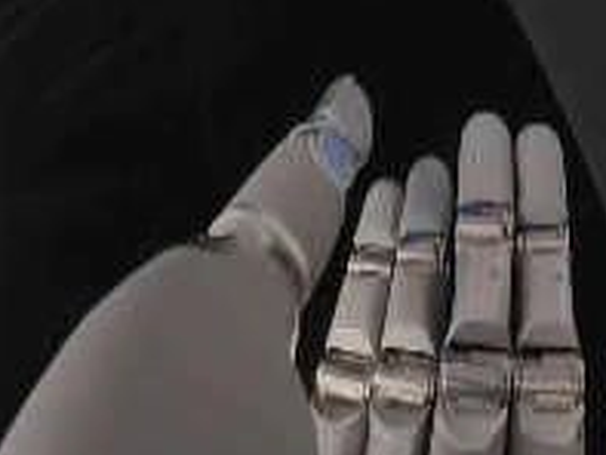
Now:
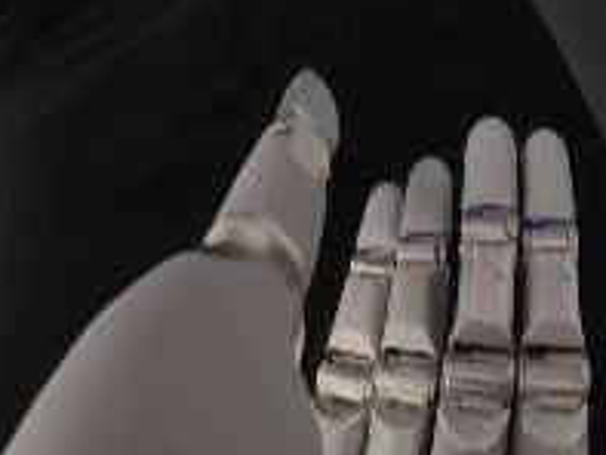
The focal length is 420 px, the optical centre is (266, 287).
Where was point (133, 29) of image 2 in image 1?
out of view
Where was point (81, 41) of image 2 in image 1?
[2, 8]
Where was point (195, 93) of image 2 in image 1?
[119, 43]
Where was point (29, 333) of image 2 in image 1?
out of view
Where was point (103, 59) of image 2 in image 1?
[24, 23]
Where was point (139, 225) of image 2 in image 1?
[72, 183]
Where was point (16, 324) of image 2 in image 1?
out of view
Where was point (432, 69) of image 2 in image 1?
out of view
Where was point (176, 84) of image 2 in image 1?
[100, 36]
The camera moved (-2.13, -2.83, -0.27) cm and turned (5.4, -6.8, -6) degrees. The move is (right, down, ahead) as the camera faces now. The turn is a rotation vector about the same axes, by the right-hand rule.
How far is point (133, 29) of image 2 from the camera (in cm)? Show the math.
Same point in image 1: out of view, so can't triangulate
Depth by eye ~ 125.4 cm
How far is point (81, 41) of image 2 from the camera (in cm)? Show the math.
Same point in image 1: (2, 8)
Lens distortion: too large to triangulate
Depth by eye ~ 137.9 cm
